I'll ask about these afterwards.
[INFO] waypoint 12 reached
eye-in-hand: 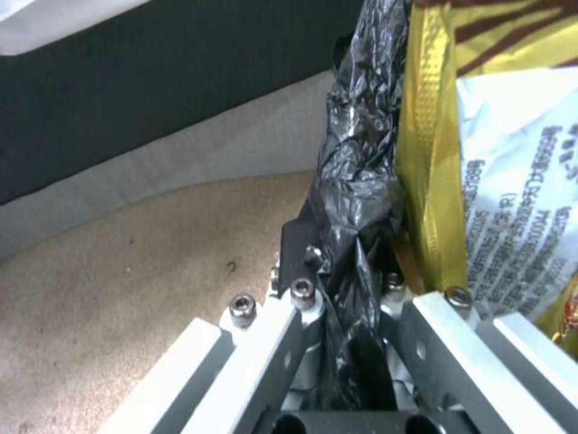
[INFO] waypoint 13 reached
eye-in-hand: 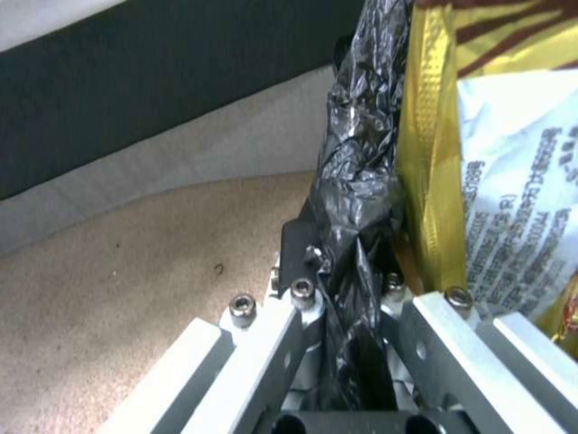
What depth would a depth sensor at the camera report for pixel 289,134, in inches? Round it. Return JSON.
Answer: {"value_in": 18}
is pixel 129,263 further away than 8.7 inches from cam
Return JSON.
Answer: {"value": true}
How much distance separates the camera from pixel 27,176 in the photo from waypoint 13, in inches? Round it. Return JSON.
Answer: {"value_in": 13}
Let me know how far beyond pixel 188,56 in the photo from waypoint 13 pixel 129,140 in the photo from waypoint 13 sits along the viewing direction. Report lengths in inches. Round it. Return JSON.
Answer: {"value_in": 2}
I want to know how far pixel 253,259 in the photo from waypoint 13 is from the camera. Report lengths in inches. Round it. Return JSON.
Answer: {"value_in": 20}
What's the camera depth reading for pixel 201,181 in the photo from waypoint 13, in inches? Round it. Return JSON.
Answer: {"value_in": 22}
